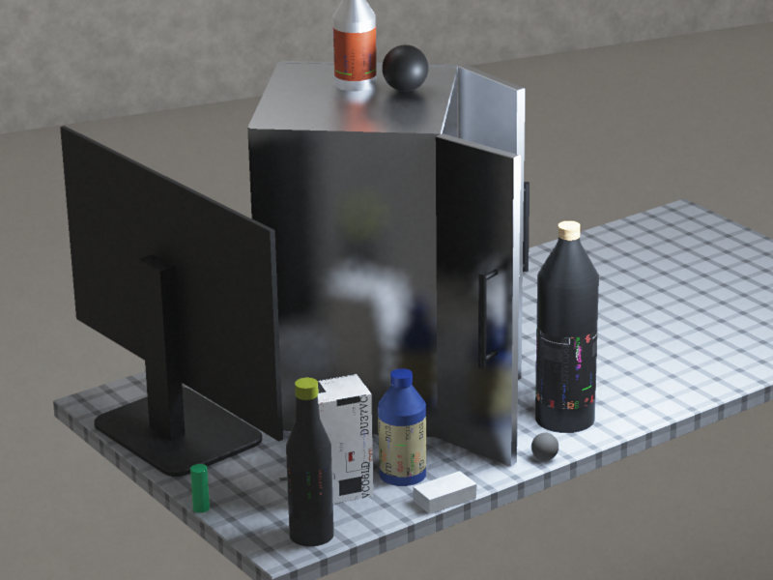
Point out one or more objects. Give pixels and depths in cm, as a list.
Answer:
- block (444, 492): 303.4 cm
- cylinder (200, 488): 302.4 cm

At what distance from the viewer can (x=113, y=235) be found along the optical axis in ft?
10.546

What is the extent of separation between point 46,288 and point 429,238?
8.202ft

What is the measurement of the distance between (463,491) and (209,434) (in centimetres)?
40.8

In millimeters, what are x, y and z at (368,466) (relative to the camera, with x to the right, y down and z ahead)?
(-25, 243, 3051)

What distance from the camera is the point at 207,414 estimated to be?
3275 millimetres

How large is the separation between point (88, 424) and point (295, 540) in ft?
1.518

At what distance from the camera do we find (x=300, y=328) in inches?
124.82

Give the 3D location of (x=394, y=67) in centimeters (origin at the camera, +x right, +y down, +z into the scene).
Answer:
(1.2, -31.5, 313.1)

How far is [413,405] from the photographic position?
3.055 m

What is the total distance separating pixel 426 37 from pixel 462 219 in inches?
148.06

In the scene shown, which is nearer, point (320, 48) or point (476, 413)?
point (476, 413)

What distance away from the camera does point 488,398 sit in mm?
3119

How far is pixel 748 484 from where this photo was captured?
14.839ft

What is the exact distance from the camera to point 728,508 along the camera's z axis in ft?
14.563

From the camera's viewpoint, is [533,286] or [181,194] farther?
[533,286]

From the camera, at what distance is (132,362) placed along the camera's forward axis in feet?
16.586

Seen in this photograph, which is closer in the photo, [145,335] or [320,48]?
[145,335]
